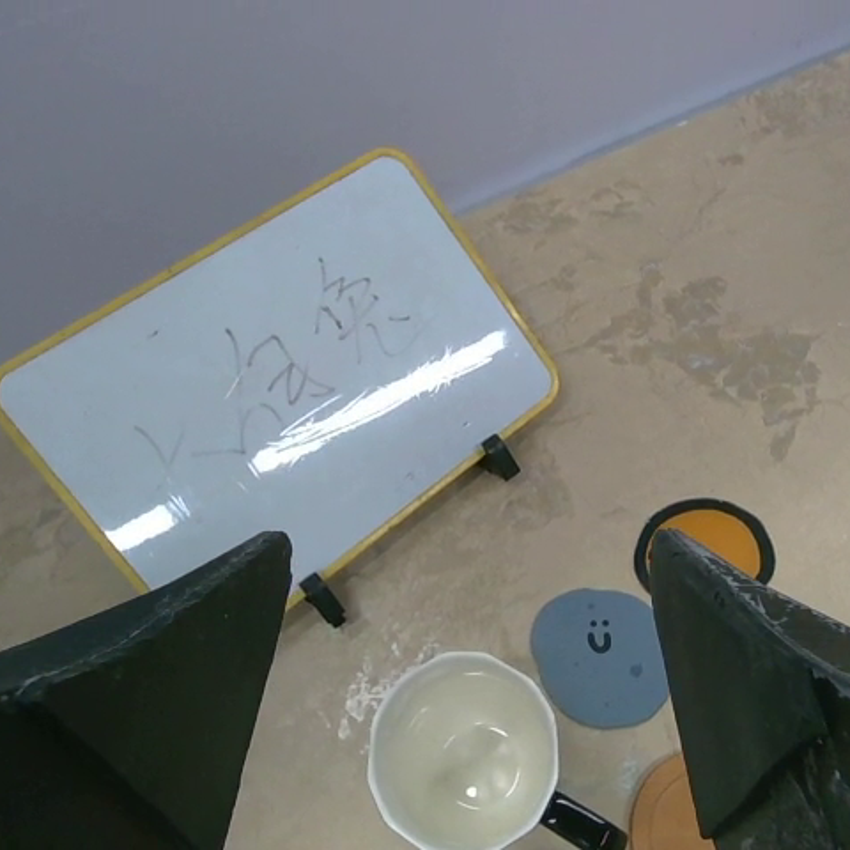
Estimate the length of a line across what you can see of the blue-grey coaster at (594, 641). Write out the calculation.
True size ≈ 8.4 cm
Opposite edges: (583, 588), (612, 727)
Size in the image = √((612 − 583)² + (727 − 588)²) = 142 px
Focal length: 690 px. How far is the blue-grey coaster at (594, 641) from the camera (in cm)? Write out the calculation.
Depth = focal length × true size ÷ size in the image = 690 × 8.4 ÷ 142 = 40.8 cm
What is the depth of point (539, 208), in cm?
62.7
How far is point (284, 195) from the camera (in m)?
0.561
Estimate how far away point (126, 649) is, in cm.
8.3
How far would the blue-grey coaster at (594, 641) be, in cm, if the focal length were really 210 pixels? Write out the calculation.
Depth = focal length × true size ÷ size in the image = 210 × 8.4 ÷ 142 = 12.4 cm
